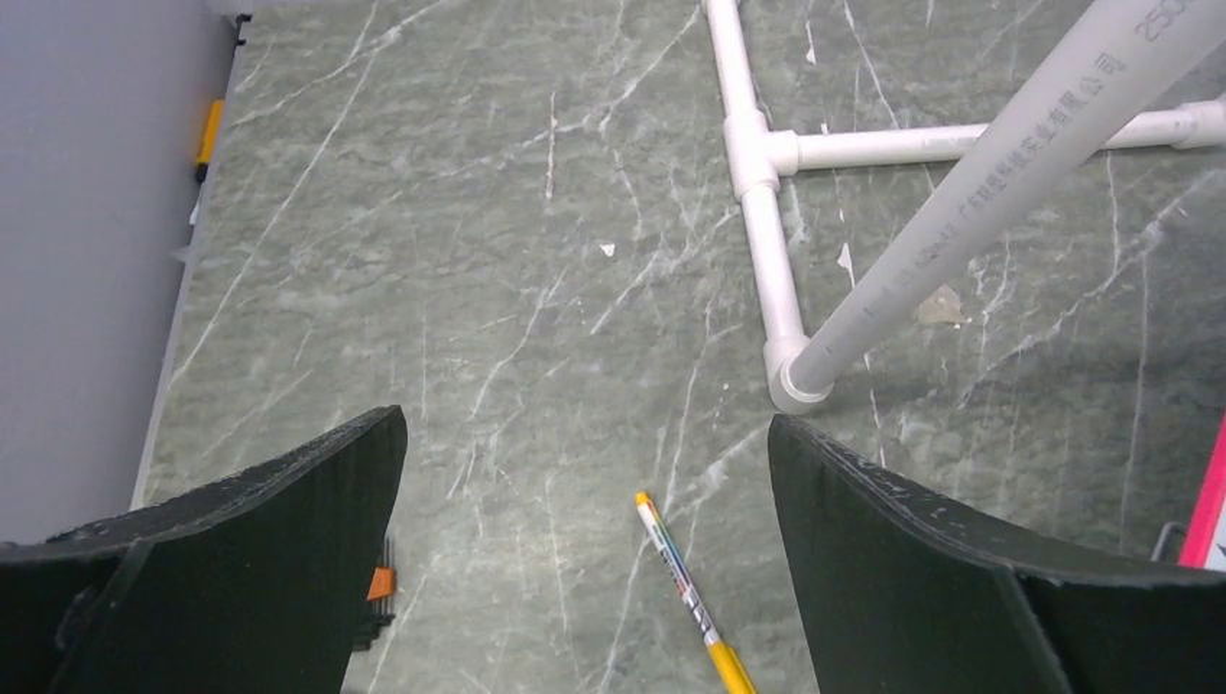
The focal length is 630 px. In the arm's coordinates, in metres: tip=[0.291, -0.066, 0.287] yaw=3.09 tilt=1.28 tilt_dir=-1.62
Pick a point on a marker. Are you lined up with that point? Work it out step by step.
Marker: at (722, 651)
Where the gripper would land if it went straight down: (606, 539)
Error right in the image ≈ 0.071 m
Error up in the image ≈ -0.064 m
Image right, in the arm's axes = (cos(yaw), sin(yaw)) = (cos(3.09), sin(3.09)) = (-0.999, 0.052)
Image up, in the arm's axes = (-sin(yaw), cos(yaw)) = (-0.052, -0.999)
Move = error right × image right + error up × image up = 0.071 × (-0.999, 0.052) + (-0.064) × (-0.052, -0.999) = (-0.068, 0.068) m
New position = tip + move = (0.291, -0.066) + (-0.068, 0.068) = (0.223, 0.002) m
Length of the move = √((-0.068)² + 0.068²) = 0.096 m
Lined up (within 0.02 m)? 0.096 ≥ 0.02, so no
